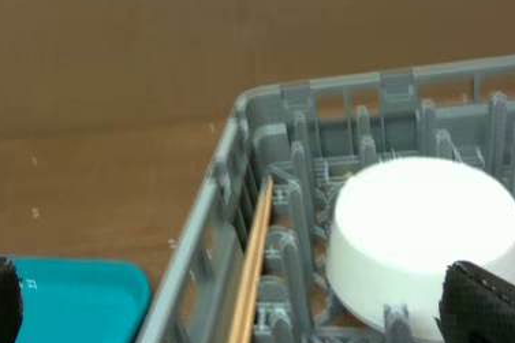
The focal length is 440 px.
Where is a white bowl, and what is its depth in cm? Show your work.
Location: (425, 235)
Edge pixels: (336, 294), (513, 196)
Span in the image = sqrt((513 - 336)^2 + (294 - 196)^2) = 202 px
Real span: about 11.2 cm
Depth = focal length * real span / span in the image = 440 * 11.2 / 202 = 24.4 cm
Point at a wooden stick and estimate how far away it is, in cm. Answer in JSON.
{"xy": [247, 275], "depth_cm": 32.4}
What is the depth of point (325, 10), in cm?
56.8
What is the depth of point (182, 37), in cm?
62.6
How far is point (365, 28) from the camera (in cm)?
56.7
